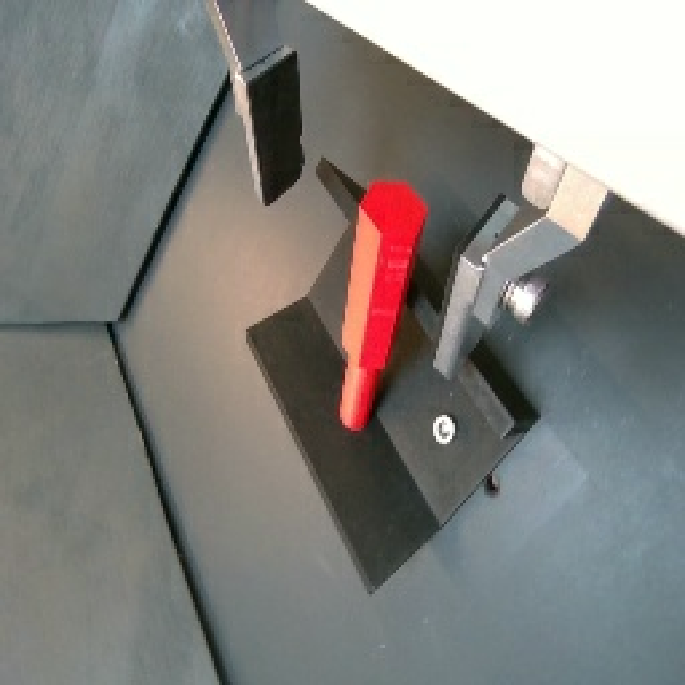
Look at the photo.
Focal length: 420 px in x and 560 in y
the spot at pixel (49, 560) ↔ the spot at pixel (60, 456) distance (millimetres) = 61
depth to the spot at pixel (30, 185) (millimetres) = 331
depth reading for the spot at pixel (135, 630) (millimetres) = 279
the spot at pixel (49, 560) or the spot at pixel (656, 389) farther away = spot at pixel (49, 560)
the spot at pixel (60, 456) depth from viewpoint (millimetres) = 328
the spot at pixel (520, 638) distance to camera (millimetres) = 176
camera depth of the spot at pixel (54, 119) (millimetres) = 314
